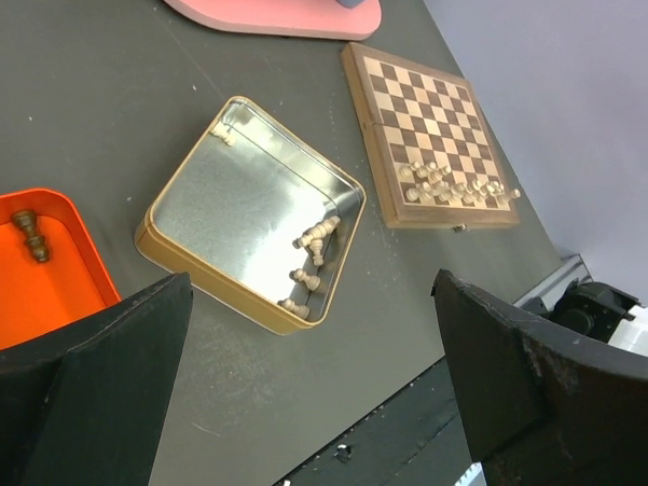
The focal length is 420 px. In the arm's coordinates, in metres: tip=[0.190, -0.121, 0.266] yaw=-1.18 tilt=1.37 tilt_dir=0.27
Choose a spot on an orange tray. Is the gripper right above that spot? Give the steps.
Orange tray: pixel (26, 297)
Spot straight below the gripper: (152, 369)
Error right in the picture ≈ -0.102 m
Error up in the picture ≈ 0.042 m
Picture right, in the arm's axes = (cos(yaw), sin(yaw)) = (cos(-1.18), sin(-1.18)) = (0.381, -0.925)
Picture up, in the arm's axes = (-sin(yaw), cos(yaw)) = (0.925, 0.381)
Move = error right * picture right + error up * picture up = -0.102 * (0.381, -0.925) + 0.042 * (0.925, 0.381) = (0.000, 0.110) m
Goal = tip + move = (0.190, -0.121) + (0.000, 0.110) = (0.190, -0.011) m
Length of the move = sqrt(0.000^2 + 0.110^2) = 0.110 m
Lined up (within 0.02 m)? 0.110 >= 0.02, so no
